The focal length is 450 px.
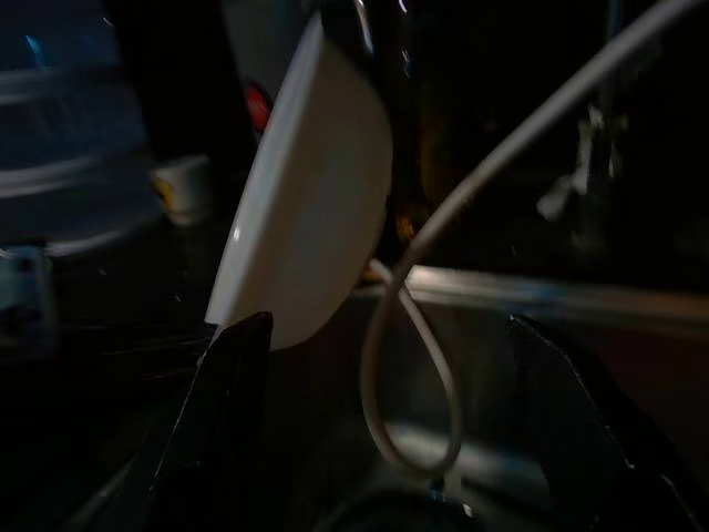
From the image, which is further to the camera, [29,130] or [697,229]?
[29,130]

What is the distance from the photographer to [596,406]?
0.07 metres

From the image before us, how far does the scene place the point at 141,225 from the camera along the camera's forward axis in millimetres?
635

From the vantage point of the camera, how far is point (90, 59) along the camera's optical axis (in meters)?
0.57

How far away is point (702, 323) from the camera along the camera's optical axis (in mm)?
339

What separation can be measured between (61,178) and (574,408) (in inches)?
25.55

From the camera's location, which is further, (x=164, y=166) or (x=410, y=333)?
(x=164, y=166)

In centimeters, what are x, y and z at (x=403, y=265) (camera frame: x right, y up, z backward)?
(3.7, -0.6, -33.9)

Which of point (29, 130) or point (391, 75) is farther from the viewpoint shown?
point (29, 130)

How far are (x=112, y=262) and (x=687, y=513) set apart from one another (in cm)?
61.4

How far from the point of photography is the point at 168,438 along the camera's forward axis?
6.6 centimetres

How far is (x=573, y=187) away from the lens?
37.6cm

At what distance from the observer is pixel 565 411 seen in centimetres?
8.2

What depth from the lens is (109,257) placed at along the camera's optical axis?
1.904ft

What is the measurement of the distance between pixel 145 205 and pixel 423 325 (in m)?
0.45

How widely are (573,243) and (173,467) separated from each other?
0.43m

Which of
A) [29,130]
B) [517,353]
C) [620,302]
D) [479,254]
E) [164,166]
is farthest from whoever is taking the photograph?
[164,166]

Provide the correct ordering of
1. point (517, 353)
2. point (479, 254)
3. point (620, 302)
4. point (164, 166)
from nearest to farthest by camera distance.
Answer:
point (517, 353)
point (620, 302)
point (479, 254)
point (164, 166)

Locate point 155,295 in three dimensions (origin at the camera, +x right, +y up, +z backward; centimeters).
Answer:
(-20.6, -4.0, -46.0)

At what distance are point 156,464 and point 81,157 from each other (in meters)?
0.62

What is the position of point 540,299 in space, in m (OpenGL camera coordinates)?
(0.166, -0.039, -0.398)

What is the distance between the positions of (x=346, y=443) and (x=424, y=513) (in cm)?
13.5

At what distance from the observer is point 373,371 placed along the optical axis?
0.34 metres
